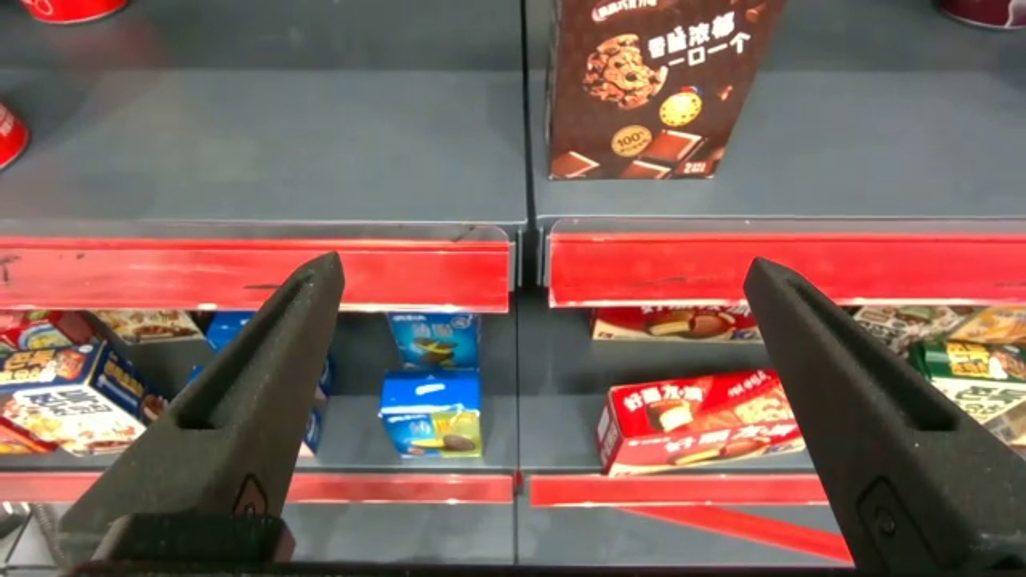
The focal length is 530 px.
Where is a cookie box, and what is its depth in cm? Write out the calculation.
Pixel: (658, 80)
Edges: (549, 89), (747, 89)
Span in the image = 747 - 549 = 198 px
Physical span: about 9.2 cm
Depth = focal length * physical span / span in the image = 530 * 9.2 / 198 = 24.6 cm
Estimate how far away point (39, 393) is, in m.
0.48
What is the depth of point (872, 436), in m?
0.08
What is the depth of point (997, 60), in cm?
34.5
